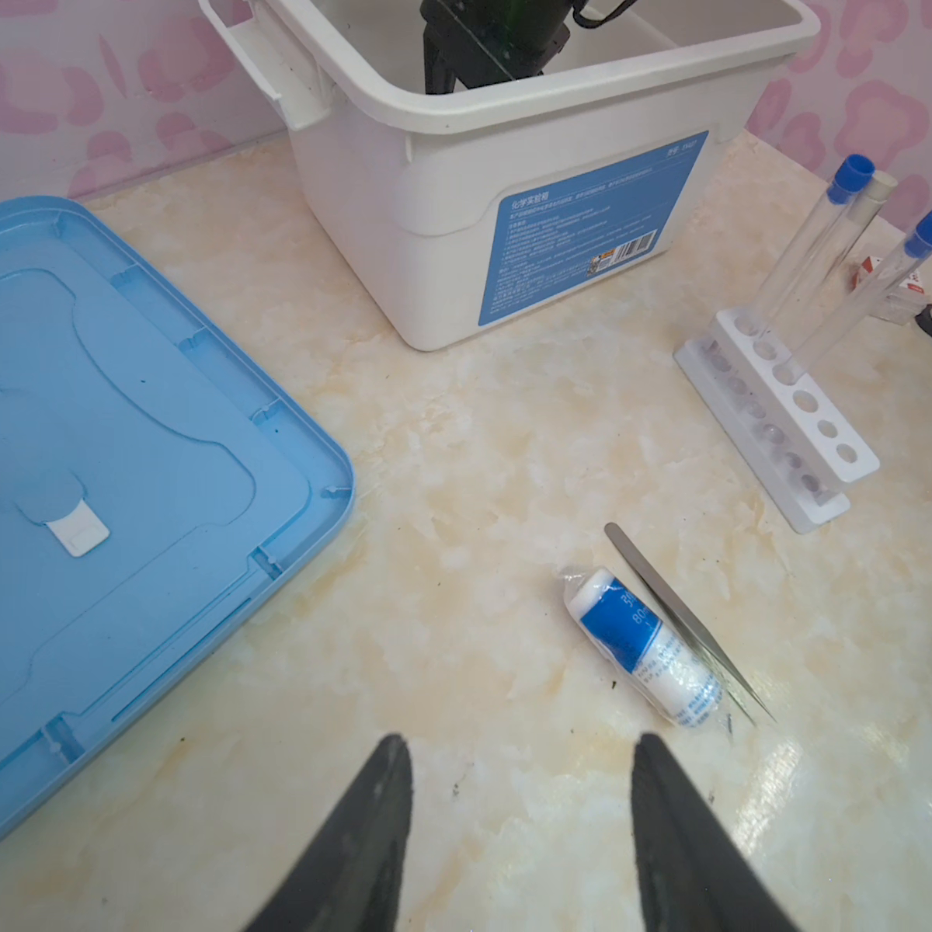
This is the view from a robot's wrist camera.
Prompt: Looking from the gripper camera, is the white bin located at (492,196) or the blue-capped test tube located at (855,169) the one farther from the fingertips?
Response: the blue-capped test tube

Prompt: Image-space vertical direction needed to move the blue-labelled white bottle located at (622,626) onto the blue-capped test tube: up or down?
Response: up

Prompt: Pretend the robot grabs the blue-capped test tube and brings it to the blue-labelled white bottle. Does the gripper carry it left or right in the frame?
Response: left

